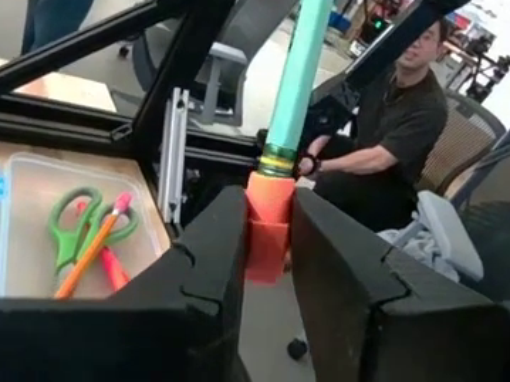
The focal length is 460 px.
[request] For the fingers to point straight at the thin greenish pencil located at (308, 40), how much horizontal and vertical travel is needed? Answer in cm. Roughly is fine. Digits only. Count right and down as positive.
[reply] [+1, -4]
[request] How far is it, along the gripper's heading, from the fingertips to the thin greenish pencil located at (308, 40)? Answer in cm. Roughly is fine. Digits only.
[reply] 1
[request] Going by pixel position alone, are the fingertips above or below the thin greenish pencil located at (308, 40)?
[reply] below
